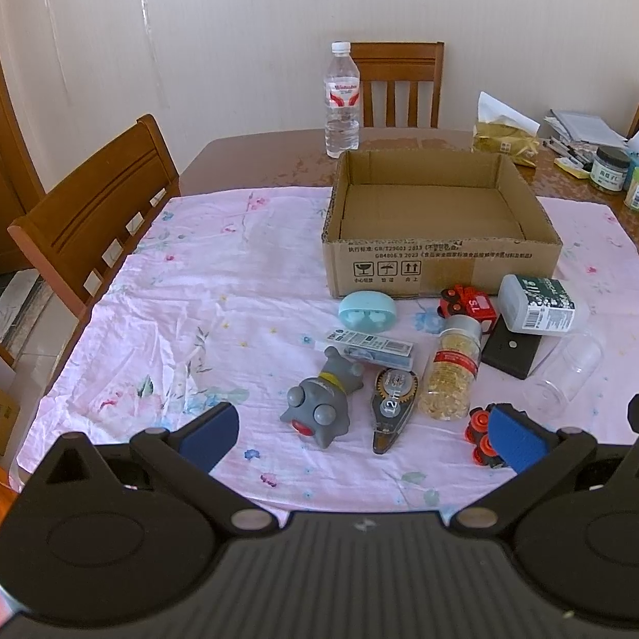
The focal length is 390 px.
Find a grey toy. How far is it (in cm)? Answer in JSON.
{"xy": [318, 405], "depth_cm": 29.5}
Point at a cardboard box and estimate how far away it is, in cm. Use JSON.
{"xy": [415, 221], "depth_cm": 50.3}
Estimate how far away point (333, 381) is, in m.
0.314
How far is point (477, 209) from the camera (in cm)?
52.5
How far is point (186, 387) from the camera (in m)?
0.342
